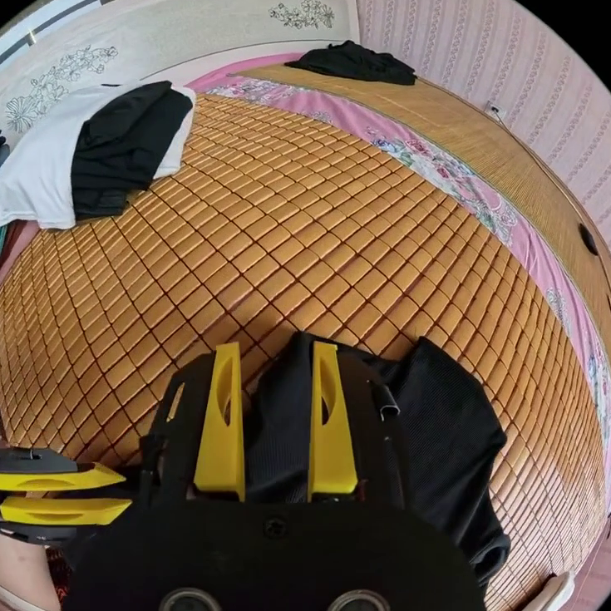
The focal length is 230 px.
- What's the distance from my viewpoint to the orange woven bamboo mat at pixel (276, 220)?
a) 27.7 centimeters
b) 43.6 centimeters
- a
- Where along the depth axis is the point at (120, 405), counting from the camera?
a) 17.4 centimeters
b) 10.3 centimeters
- a
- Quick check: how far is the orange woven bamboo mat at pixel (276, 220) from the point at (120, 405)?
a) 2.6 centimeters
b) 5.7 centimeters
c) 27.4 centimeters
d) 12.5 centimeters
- c
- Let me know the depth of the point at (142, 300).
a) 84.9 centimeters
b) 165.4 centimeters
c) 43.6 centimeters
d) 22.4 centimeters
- d
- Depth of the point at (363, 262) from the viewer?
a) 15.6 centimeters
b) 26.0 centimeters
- b
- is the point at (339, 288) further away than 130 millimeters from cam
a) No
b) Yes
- b
